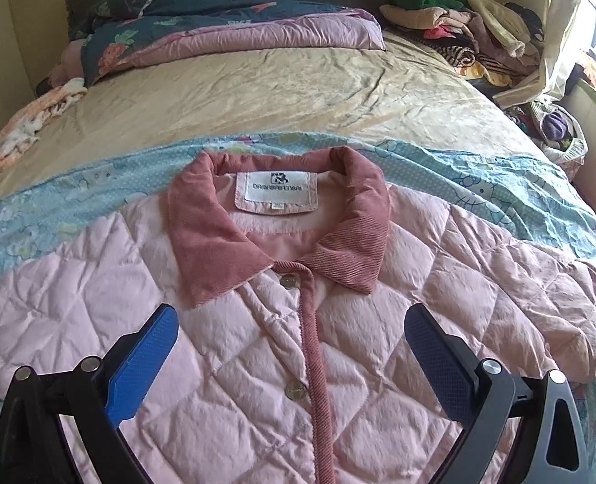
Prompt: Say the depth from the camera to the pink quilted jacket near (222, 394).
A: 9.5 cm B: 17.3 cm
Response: B

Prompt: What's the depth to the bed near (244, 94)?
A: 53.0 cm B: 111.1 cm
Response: A

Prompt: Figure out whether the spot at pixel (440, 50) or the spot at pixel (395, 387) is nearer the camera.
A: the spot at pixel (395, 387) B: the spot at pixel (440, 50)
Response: A

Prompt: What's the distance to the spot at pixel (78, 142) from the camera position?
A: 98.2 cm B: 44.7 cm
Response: B

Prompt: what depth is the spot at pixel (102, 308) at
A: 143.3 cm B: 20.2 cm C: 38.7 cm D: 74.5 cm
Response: B

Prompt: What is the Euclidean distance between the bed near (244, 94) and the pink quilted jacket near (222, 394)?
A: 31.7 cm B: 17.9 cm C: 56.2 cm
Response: C

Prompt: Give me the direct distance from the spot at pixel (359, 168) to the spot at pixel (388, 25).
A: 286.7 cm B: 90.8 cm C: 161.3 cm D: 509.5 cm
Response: C

